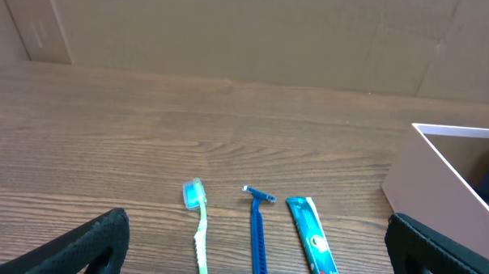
Query: how much further does the gripper need to advance to be level with the box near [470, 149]
In m, please. A rough figure will do.
Result: 0.20 metres
Query: Compute the lateral displacement of the box from the center of the fingertips. In m, please. A rough figure will do.
Result: Right 0.25 metres
